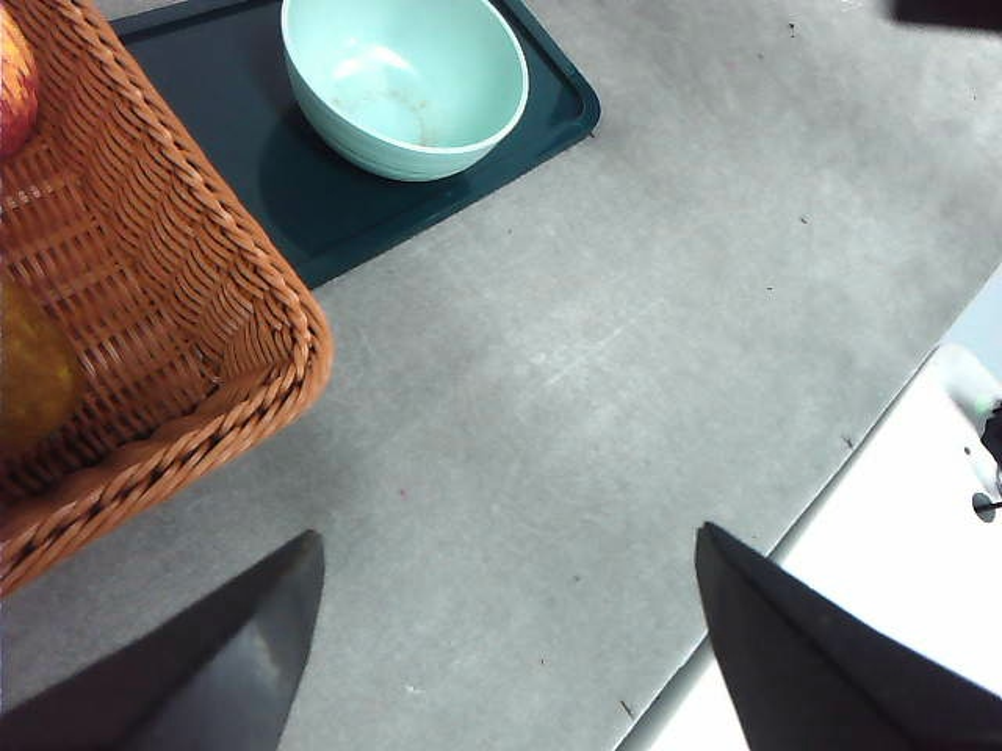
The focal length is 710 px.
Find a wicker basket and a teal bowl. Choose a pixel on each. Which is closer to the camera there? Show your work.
Wicker basket: pixel (204, 343), depth ≈ 29.8 cm
Teal bowl: pixel (412, 86), depth ≈ 40.4 cm
Comparison: 29.8 < 40.4
Closer to the camera: wicker basket
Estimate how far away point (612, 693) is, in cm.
32.6
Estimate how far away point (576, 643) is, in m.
0.328
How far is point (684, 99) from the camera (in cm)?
50.2
